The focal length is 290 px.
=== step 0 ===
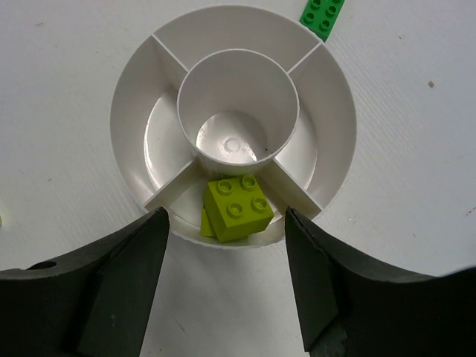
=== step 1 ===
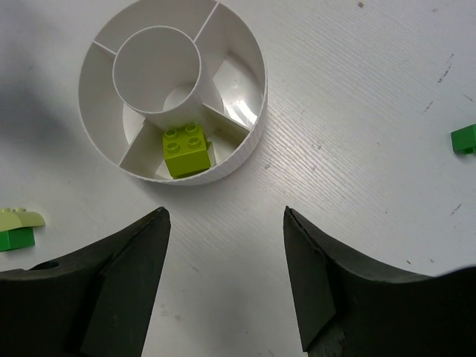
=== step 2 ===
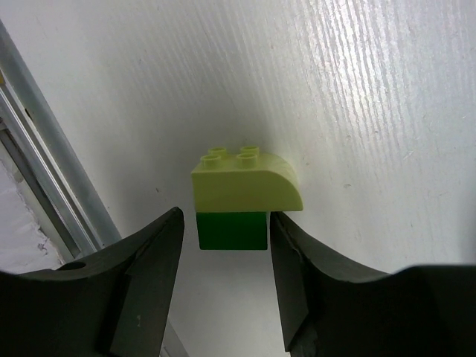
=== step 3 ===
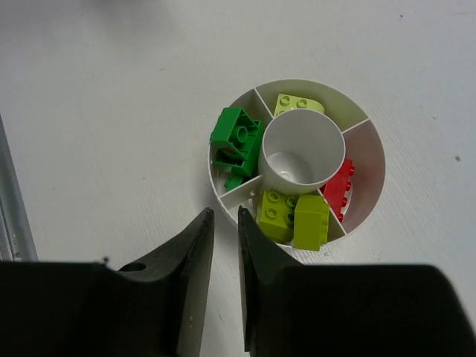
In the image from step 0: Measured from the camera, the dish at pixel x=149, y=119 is 235 millimetres away.
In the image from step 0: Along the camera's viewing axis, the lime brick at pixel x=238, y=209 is 162 millimetres out.
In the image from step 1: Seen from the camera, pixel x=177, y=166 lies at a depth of 215 millimetres.
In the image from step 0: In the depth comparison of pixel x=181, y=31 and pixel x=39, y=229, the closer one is pixel x=181, y=31.
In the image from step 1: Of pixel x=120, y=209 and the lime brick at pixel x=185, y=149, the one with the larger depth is pixel x=120, y=209.
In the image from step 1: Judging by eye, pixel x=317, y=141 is 297 millimetres from the camera.
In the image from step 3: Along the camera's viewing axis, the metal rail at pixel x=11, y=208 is 326 millimetres out.
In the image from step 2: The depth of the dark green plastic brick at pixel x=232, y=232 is 132 millimetres.
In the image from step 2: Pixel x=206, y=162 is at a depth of 124 millimetres.
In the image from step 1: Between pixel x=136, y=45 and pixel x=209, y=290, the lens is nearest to pixel x=136, y=45.
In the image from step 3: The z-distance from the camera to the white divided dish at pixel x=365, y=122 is 250 millimetres.
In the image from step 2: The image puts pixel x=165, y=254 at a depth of 117 millimetres.
